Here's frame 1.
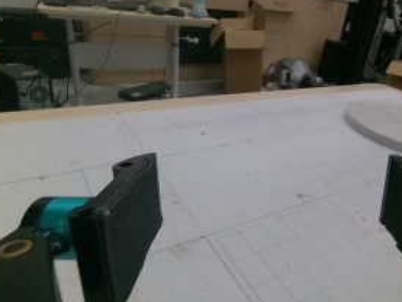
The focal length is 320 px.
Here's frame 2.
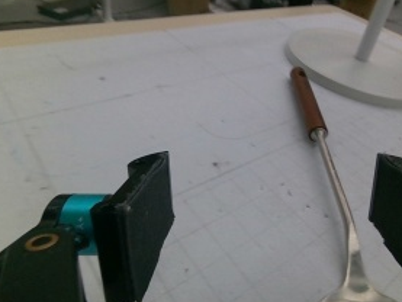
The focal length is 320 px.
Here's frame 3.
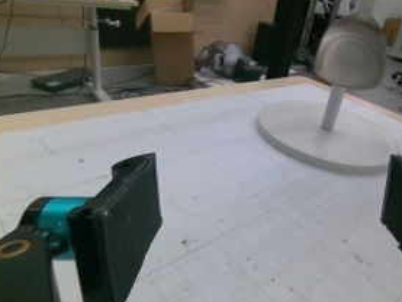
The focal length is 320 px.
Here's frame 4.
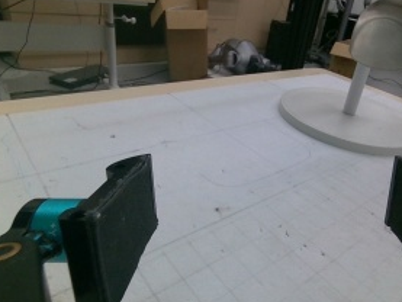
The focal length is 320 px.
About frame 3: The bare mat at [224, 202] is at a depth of 11.8 in.
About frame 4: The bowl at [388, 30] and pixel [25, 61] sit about 97.4 in from each other.
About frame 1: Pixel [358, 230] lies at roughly 9.7 in from the camera.
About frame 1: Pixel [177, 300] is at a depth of 7.3 in.
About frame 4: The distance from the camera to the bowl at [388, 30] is 14.3 in.
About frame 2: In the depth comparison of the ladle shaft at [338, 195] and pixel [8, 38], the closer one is the ladle shaft at [338, 195].
